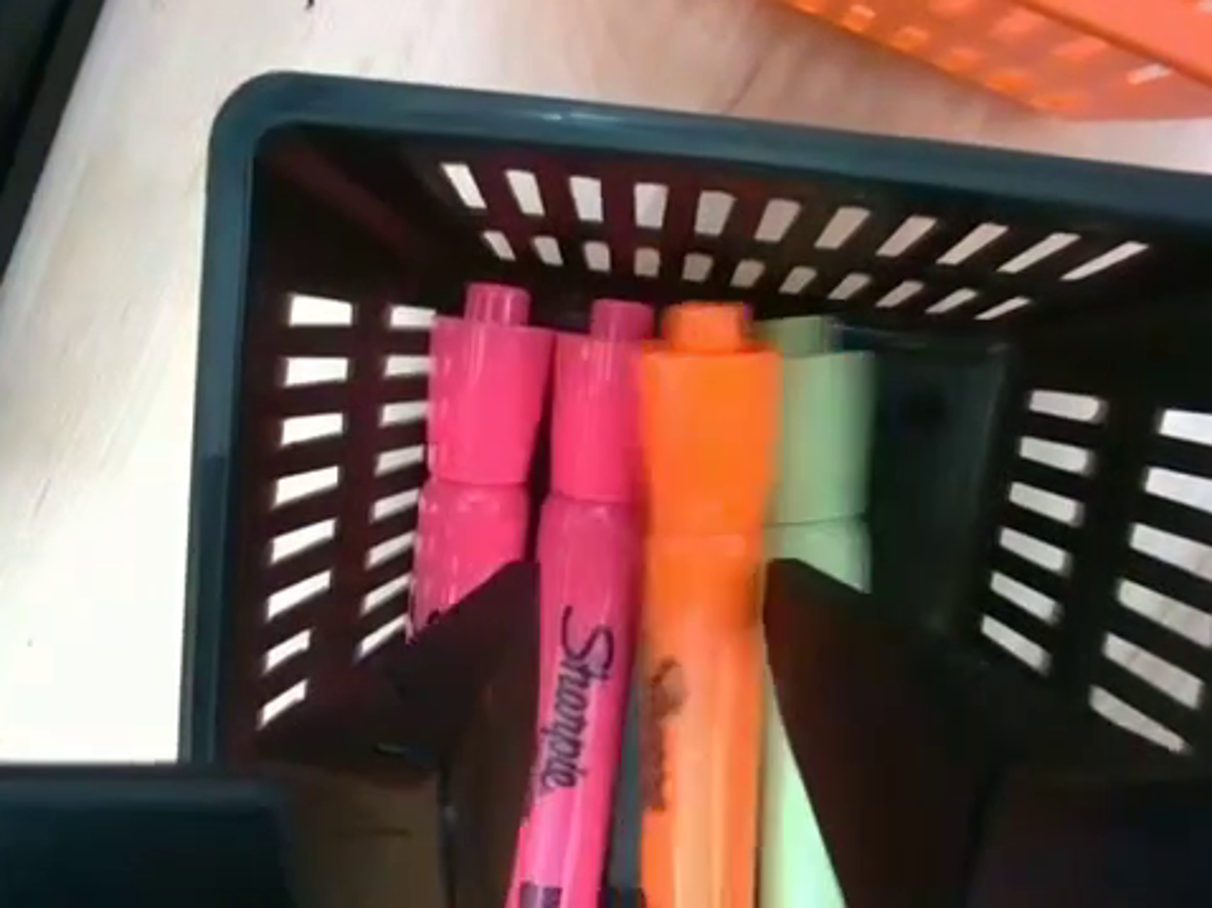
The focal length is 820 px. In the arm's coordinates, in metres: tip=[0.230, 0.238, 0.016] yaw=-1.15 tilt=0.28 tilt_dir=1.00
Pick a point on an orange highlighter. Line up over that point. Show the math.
Orange highlighter: at (701, 538)
Going straight down, the gripper lands at: (662, 602)
Offset right in the picture ≈ 0.006 m
Offset up in the picture ≈ 0.011 m
Picture right, in the arm's axes = (cos(yaw), sin(yaw)) = (cos(-1.15), sin(-1.15)) = (0.408, -0.913)
Picture up, in the arm's axes = (-sin(yaw), cos(yaw)) = (0.913, 0.408)
Move = offset right · picture right + offset up · picture up = 0.006 · (0.408, -0.913) + 0.011 · (0.913, 0.408) = (0.012, -0.001) m
Goal = tip + move = (0.230, 0.238) + (0.012, -0.001) = (0.242, 0.237) m
Distance to move = √(0.012² + (-0.001)²) = 0.012 m
Lined up to begin with (within 0.02 m)? 0.012 < 0.02, so yes
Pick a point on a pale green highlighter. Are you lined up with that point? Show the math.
Pale green highlighter: at (822, 452)
Going straight down, the gripper lands at: (662, 602)
Offset right in the picture ≈ 0.020 m
Offset up in the picture ≈ 0.021 m
Picture right, in the arm's axes = (cos(yaw), sin(yaw)) = (cos(-1.15), sin(-1.15)) = (0.408, -0.913)
Picture up, in the arm's axes = (-sin(yaw), cos(yaw)) = (0.913, 0.408)
Move = offset right · picture right + offset up · picture up = 0.020 · (0.408, -0.913) + 0.021 · (0.913, 0.408) = (0.027, -0.010) m
Goal = tip + move = (0.230, 0.238) + (0.027, -0.010) = (0.257, 0.228) m
Distance to move = √(0.027² + (-0.010)²) = 0.029 m
Lined up (within 0.02 m)? 0.029 ≥ 0.02, so no
